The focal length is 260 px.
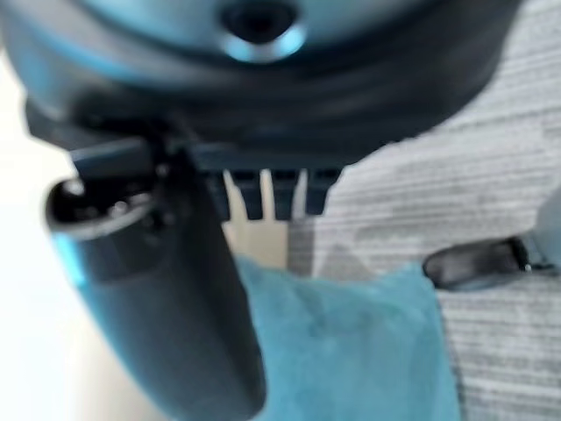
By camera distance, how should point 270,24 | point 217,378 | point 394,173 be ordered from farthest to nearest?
point 394,173
point 217,378
point 270,24

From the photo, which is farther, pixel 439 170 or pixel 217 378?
pixel 439 170

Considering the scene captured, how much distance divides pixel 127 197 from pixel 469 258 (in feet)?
1.77

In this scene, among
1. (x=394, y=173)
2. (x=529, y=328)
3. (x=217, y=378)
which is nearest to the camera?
(x=217, y=378)

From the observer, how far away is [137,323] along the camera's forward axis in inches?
2.41

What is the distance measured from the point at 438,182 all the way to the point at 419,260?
0.16 metres

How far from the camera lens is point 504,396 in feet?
1.35

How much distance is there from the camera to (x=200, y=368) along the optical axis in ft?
0.24

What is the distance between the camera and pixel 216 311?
72mm

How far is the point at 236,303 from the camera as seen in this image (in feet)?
0.26

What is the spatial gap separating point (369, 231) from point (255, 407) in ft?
1.71

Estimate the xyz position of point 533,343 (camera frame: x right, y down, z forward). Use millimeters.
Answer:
(397, 194, 409)

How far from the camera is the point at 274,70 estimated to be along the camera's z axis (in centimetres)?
4.3

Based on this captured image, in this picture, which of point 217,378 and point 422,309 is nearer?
point 217,378

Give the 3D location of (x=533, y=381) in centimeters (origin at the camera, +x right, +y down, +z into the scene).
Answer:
(38.9, 24.8, 39.8)

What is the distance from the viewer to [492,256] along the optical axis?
43.8 centimetres

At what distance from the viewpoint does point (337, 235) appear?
0.61 meters

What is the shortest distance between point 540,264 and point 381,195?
0.28 m

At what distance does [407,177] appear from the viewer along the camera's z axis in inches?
22.03

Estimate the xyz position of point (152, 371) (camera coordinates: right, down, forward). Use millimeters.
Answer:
(-34, 40, 71)

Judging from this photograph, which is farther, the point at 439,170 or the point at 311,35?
the point at 439,170

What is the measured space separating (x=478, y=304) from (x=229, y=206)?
0.50m

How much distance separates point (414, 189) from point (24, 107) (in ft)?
1.97
